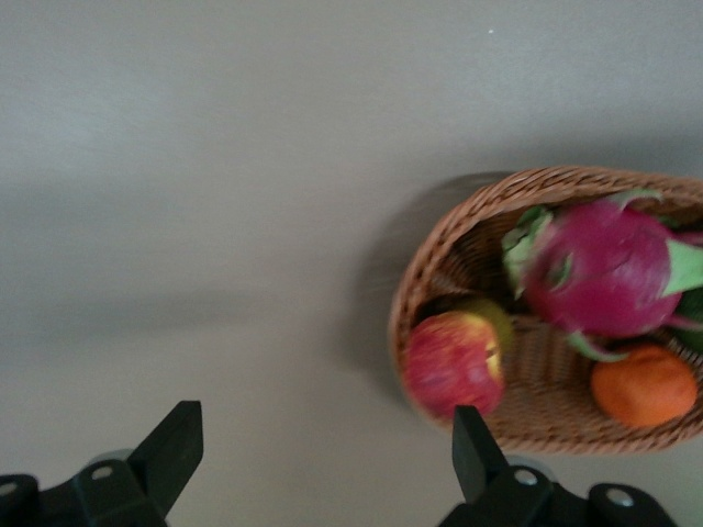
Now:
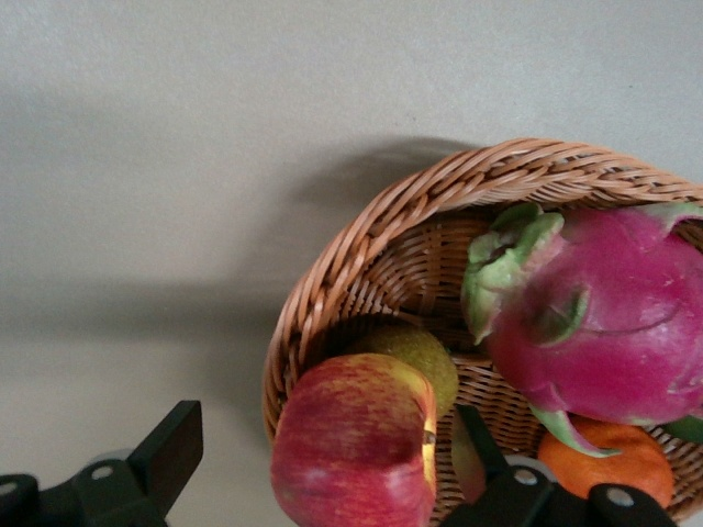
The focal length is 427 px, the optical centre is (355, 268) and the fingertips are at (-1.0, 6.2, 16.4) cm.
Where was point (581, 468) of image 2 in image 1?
[620, 382]
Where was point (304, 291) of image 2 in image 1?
[405, 282]
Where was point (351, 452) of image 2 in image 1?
[446, 359]
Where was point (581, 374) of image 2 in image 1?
[580, 305]
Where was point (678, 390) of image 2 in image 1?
[642, 306]
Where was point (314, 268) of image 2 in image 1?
[408, 268]
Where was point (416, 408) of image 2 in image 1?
[479, 333]
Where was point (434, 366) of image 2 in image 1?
[494, 317]
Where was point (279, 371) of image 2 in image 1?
[398, 331]
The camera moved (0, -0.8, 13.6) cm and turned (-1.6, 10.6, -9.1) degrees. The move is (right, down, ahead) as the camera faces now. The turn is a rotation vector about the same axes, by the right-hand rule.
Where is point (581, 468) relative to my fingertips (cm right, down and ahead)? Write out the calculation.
In image 1: (620, 382)
Lens distortion: small
With the camera's turn undone = (620, 382) rotated by (1.6, -10.6, 9.1) degrees = (502, 391)
Parallax in x = 502 - 581 = -79 px
Pixels from centre = 502 - 355 = 147 px
Depth = (focal length * move right - pixels from centre * move ahead) / parallax = (427 * 0 - 147 * 13.6) / (-79) = (0 - 1999.2) / (-79) = -1999.2 / (-79) = 25.3 cm
Right of the camera ≈ 13.6 cm
Down from the camera ≈ 12.0 cm
From the fingertips = (right, down, depth) - fingertips = (13.6, 12.0, 25.3) - (-1.0, 6.2, 16.4) = (14.6, 5.8, 8.9) cm
Would the fingertips close on that exact spot? no
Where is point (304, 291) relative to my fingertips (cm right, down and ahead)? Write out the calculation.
In image 1: (405, 282)
Lens distortion: small, but there's too little parallax to triangulate reliably
Depth ≈ 17.6 cm
Right of the camera = (x - centre x) * depth / focal length = (304 - 355) * 17.6 / 427 = -2.1 cm
Down from the camera = (y - centre y) * depth / focal length = (291 - 268) * 17.6 / 427 = 0.9 cm
From the fingertips = (right, down, depth) - fingertips = (-2.1, 0.9, 17.6) - (-1.0, 6.2, 16.4) = (-1.1, -5.3, 1.2) cm
Would the fingertips close on that exact spot? no
